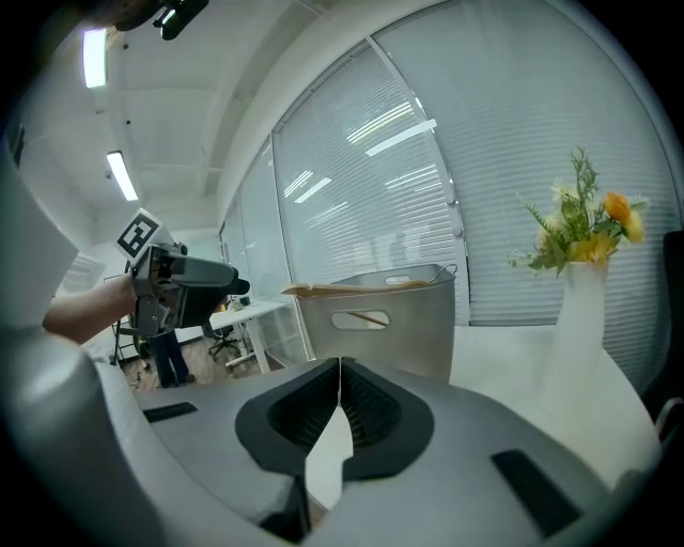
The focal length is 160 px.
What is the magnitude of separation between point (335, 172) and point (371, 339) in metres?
0.873

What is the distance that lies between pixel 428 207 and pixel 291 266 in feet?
3.300

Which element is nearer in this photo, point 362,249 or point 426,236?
point 426,236

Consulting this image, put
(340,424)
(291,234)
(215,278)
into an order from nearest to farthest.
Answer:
(215,278) → (340,424) → (291,234)

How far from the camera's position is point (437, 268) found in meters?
0.405

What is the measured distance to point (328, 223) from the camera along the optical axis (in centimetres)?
88.1

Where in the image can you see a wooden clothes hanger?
(333,290)

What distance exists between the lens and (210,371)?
1629 mm

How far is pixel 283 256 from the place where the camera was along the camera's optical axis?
1259 mm

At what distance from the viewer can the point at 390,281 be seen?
1.766ft

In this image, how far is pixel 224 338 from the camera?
2287mm

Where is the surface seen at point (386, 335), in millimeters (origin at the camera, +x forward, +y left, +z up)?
(194, -57, -77)

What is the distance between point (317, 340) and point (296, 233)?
981mm

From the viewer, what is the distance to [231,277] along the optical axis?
17.1 cm

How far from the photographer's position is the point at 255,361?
1.870m

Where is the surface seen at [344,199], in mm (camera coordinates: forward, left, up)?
(777, -14, 391)

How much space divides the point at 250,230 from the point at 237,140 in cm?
161.8

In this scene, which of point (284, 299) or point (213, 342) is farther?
point (213, 342)

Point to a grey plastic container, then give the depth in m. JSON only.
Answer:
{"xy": [390, 321], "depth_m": 0.188}
